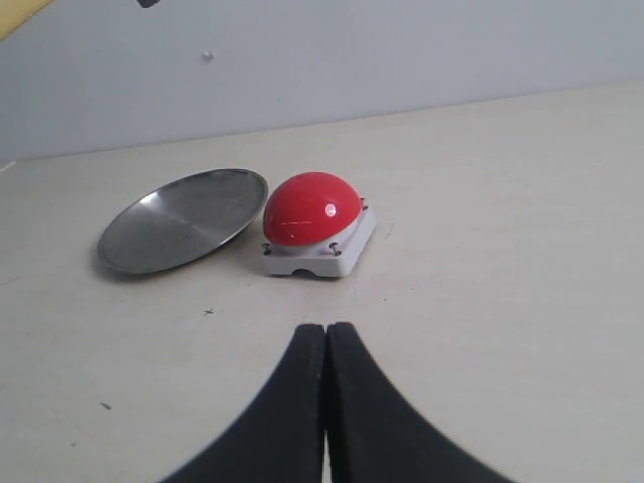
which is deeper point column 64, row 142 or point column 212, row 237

point column 64, row 142

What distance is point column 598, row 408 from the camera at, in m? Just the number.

0.276

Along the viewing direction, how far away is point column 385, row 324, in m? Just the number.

0.370

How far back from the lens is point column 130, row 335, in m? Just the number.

0.443

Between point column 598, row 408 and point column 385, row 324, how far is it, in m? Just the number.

0.143

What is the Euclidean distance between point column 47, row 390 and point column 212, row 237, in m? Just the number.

0.211

